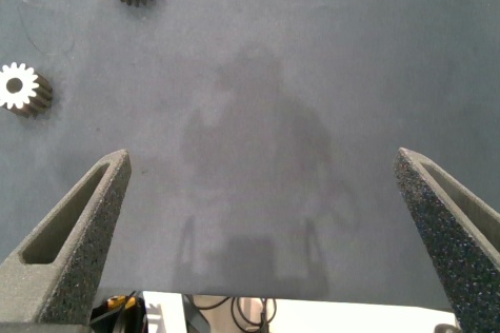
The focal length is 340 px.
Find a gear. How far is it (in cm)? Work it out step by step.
Pixel: (21, 90)
Edges: (12, 110), (32, 68)
Size in the image = √((32 − 12)² + (110 − 68)²) = 47 px
Real size ≈ 4.0 cm
Depth = focal length × real size ÷ size in the image = 340 × 4.0 ÷ 47 = 28.9 cm
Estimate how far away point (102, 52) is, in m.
0.33
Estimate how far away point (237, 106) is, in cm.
31.6
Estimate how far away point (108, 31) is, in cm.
32.8
